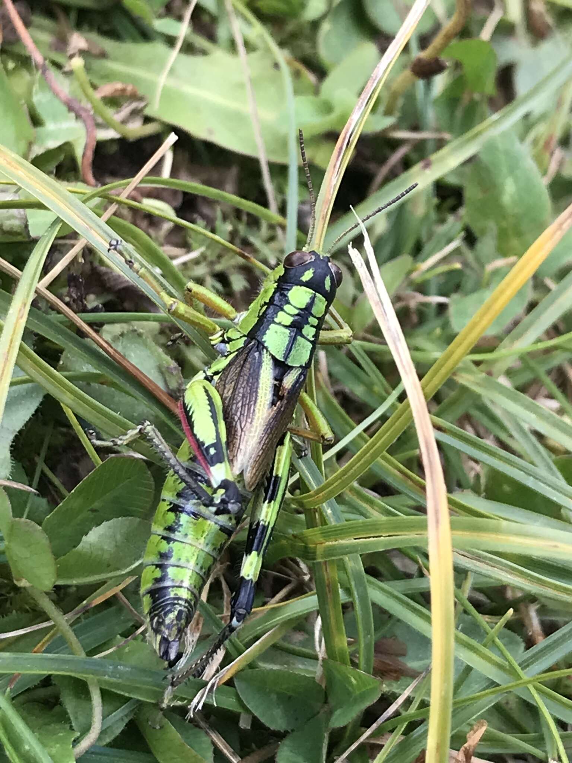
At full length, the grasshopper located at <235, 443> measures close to 2.9 cm.
